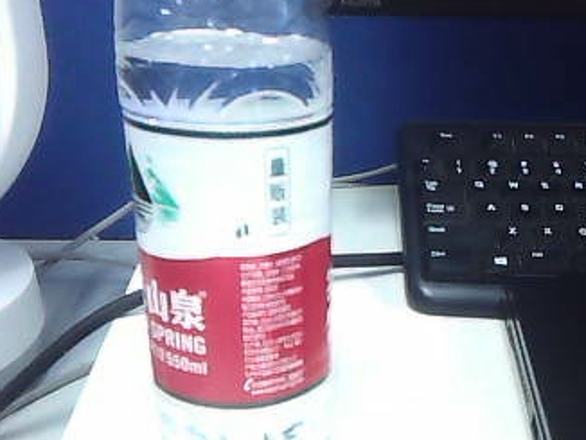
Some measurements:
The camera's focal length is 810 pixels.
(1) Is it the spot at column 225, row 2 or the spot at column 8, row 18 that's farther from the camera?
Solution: The spot at column 8, row 18
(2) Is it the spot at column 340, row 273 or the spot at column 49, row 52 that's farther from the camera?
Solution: The spot at column 49, row 52
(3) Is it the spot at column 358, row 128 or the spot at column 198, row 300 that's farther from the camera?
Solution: The spot at column 358, row 128
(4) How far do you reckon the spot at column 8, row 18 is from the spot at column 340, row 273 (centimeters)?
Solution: 20.6 centimetres
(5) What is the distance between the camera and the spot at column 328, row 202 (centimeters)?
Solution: 26.4 centimetres
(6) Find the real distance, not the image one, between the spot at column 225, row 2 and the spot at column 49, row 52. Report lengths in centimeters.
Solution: 40.3 centimetres
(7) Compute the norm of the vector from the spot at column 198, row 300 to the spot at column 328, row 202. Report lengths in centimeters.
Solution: 5.2 centimetres
